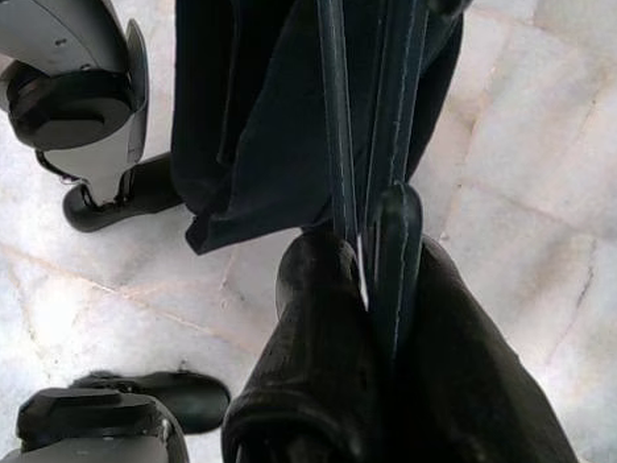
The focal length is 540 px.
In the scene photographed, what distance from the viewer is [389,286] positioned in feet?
0.218

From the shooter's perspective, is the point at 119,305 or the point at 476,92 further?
the point at 476,92

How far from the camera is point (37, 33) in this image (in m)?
0.249

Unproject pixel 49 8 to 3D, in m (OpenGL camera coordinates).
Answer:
(-0.122, 0.105, -0.239)

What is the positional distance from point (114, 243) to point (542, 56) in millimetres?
648

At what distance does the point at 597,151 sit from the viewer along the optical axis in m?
0.745

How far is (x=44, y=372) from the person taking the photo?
0.610 m

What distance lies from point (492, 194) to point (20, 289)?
61.2 cm

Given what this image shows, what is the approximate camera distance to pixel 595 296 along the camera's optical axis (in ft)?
2.315

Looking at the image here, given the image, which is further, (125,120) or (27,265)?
(27,265)

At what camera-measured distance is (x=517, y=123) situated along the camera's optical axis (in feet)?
2.429

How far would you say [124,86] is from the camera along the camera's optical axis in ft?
1.081

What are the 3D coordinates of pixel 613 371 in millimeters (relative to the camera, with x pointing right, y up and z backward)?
(384, -176, -691)

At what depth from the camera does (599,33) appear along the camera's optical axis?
0.784m

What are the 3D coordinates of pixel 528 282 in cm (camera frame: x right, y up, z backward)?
(28.3, -6.6, -70.0)

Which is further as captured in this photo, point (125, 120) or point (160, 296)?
point (160, 296)

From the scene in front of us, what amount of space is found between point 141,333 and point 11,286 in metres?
0.169

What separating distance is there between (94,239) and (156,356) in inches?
6.46

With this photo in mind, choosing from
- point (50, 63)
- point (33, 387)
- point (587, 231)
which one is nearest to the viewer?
point (50, 63)

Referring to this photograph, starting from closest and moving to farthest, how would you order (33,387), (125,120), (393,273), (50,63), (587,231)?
(393,273) < (50,63) < (125,120) < (33,387) < (587,231)

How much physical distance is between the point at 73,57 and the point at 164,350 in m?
0.419

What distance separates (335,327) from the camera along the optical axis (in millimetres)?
64

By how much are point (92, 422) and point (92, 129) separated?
18.4 centimetres
